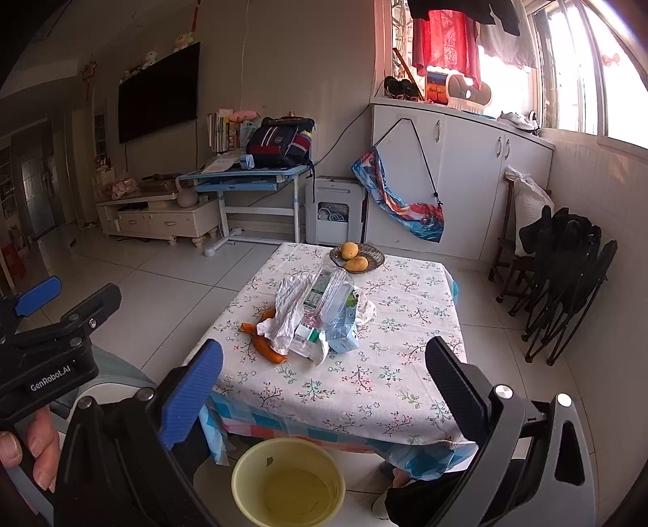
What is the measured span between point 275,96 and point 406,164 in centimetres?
101.1

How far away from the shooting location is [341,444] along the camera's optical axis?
1.343ft

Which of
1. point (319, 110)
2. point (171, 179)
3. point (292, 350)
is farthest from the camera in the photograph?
point (171, 179)

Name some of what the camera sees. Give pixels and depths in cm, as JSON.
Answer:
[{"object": "floral-print cloth", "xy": [389, 388], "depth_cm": 34.6}, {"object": "dark round dish", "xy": [374, 256], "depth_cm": 70.1}, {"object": "round yellow plastic bucket", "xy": [242, 478], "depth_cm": 35.8}, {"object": "pale blue carton", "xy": [344, 338], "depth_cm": 38.8}]

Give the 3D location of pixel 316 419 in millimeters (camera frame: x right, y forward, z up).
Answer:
(-12, 329, -221)

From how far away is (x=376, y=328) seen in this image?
473mm

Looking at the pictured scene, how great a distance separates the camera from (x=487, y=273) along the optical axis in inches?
56.91

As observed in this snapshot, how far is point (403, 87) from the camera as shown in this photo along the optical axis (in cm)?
122.1

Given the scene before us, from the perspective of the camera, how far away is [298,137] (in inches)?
47.35

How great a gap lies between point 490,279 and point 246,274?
155.6 centimetres

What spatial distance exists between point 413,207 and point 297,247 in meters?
0.886

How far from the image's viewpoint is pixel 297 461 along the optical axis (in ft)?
1.534

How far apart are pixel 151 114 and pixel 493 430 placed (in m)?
2.643

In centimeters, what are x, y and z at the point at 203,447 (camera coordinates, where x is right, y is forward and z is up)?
(-25.1, 37.6, -36.2)

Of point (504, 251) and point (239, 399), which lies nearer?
point (239, 399)

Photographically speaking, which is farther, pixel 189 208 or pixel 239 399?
pixel 189 208

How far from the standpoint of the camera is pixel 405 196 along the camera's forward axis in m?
1.350

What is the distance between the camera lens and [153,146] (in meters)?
1.738
